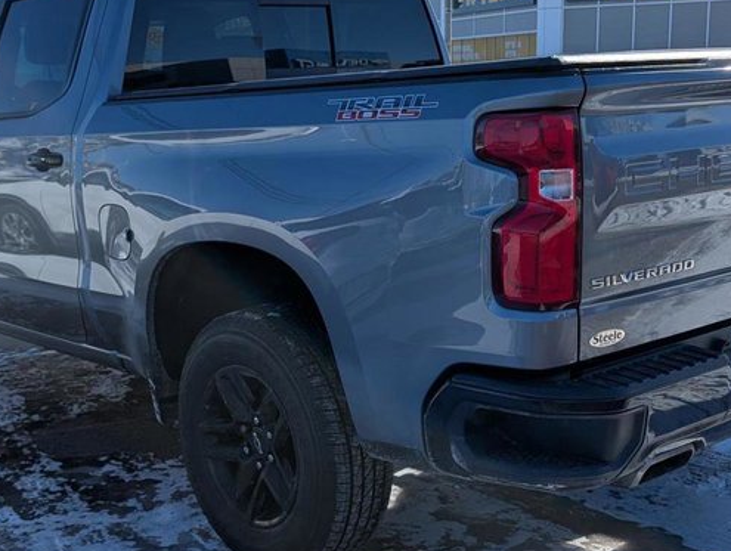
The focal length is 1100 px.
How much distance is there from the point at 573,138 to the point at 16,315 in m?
2.89

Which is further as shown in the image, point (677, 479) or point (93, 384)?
point (93, 384)

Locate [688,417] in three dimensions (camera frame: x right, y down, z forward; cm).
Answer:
(83, 37, 292)

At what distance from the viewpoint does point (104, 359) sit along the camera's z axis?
427cm

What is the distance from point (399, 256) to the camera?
2.93 meters

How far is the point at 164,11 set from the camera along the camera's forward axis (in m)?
4.27

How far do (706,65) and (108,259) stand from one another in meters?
2.17

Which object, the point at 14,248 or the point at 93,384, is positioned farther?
the point at 93,384

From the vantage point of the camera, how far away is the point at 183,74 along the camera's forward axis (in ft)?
14.0

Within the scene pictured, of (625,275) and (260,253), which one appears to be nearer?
(625,275)

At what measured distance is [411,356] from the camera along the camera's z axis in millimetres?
2957

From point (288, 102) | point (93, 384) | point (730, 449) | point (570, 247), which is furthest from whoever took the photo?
point (93, 384)

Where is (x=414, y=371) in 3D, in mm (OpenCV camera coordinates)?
(128, 257, 2959)

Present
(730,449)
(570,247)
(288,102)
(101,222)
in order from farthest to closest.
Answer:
(730,449)
(101,222)
(288,102)
(570,247)

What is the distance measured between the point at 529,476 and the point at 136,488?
2111 millimetres

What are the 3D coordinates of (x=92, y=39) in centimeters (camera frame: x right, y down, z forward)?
(-106, -91, 422)

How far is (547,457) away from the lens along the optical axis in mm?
2791

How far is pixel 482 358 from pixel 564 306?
24cm

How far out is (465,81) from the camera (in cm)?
278

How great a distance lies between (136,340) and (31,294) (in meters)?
0.78

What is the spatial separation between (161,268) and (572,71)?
5.70 feet

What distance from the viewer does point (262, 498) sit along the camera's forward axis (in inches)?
141

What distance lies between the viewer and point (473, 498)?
430cm
